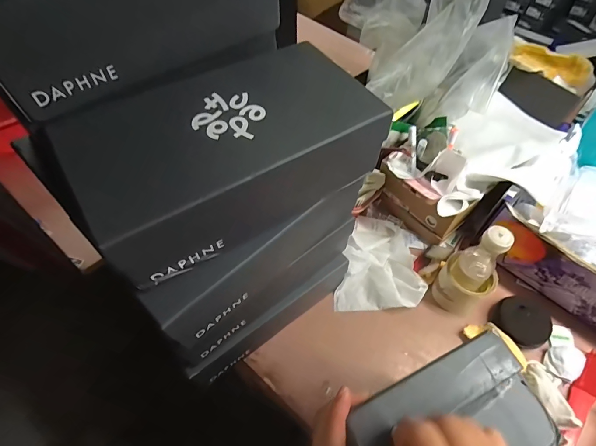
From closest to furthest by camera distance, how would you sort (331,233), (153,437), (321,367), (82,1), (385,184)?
(82,1) → (331,233) → (321,367) → (385,184) → (153,437)

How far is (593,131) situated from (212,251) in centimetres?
76.7

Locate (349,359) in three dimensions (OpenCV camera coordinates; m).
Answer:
(0.092, 0.240, 0.582)

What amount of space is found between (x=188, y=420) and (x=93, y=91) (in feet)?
4.15

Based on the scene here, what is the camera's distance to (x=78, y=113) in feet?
1.14

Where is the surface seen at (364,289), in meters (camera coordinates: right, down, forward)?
(0.127, 0.127, 0.632)

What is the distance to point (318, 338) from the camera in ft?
1.96

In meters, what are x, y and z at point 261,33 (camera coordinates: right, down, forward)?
(-0.045, -0.240, 0.449)

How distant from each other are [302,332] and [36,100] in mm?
472

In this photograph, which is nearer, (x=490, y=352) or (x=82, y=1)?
(x=490, y=352)

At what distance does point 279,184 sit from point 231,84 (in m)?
0.12

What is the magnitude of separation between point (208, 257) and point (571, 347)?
626 millimetres

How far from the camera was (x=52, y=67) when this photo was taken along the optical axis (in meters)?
0.31

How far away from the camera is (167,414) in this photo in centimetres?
124.2

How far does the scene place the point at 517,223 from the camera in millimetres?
566

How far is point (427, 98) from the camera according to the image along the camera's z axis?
742 mm

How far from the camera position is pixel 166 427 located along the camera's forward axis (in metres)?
1.23

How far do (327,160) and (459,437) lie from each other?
0.26m

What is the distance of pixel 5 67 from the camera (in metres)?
0.29

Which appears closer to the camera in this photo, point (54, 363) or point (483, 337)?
point (483, 337)

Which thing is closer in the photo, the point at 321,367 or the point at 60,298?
the point at 321,367

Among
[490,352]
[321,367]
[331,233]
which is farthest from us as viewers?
[321,367]

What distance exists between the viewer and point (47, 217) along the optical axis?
2.591 ft
